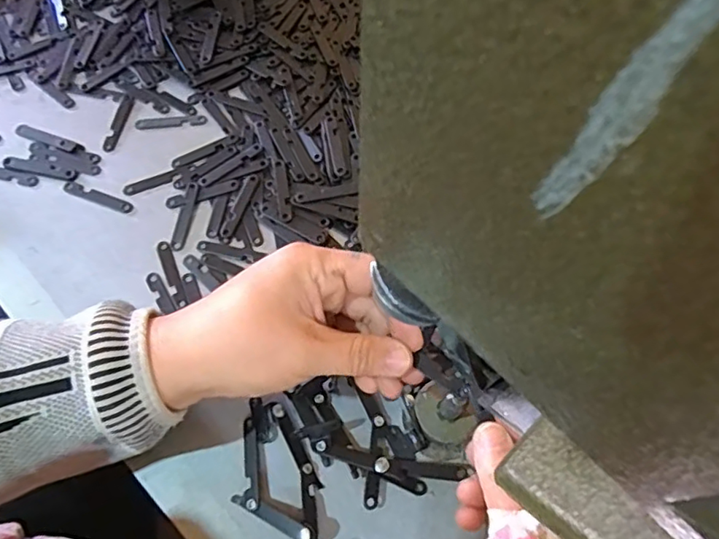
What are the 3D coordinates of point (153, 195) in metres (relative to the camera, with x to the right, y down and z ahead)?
(-0.146, -0.053, 0.408)

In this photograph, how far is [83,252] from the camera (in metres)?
0.387

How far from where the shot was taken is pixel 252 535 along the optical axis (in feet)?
1.045

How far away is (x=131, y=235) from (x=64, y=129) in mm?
107

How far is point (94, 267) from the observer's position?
383 mm

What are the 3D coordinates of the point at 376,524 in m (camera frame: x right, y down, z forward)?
(0.010, 0.146, 0.322)

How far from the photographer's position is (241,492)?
0.327 meters

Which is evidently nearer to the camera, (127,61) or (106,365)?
(106,365)

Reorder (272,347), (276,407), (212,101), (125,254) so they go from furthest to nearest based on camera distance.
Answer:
(212,101) → (125,254) → (276,407) → (272,347)

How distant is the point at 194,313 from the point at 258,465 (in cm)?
11.1

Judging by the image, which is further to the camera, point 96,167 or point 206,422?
point 96,167

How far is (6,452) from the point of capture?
264mm

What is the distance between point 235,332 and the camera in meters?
0.264

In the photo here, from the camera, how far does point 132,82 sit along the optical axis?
1.473 ft

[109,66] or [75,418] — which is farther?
[109,66]

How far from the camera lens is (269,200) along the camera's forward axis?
401 millimetres

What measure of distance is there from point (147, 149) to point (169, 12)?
0.438 feet

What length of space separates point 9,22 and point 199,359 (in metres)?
0.375

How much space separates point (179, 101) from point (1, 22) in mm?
165

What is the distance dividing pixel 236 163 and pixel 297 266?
0.172m

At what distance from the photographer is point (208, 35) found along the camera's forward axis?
18.10 inches

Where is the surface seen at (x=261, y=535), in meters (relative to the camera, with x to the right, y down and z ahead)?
(-0.054, 0.148, 0.318)

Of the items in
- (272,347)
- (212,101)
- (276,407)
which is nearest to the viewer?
(272,347)
